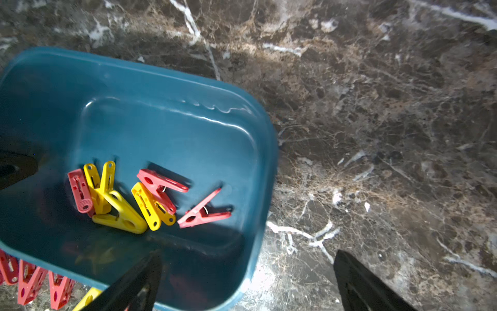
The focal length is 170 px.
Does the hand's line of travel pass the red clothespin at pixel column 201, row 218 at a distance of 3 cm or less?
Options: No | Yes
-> No
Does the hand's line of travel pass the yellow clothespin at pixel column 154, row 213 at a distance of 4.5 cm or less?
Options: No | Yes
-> No
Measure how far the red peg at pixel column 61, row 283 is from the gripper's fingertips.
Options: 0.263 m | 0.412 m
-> 0.263 m
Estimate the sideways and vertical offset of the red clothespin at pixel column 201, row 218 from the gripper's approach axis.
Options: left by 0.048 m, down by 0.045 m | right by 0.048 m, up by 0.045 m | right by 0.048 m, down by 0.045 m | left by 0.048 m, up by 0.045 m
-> left by 0.048 m, down by 0.045 m
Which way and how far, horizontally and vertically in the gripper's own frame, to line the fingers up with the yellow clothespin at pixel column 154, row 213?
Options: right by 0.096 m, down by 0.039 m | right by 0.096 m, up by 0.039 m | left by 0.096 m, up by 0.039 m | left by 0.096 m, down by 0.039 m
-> left by 0.096 m, down by 0.039 m
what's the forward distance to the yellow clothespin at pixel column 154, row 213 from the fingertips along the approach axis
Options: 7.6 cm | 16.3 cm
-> 7.6 cm
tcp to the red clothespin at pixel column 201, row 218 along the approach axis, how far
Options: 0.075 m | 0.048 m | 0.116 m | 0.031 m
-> 0.075 m
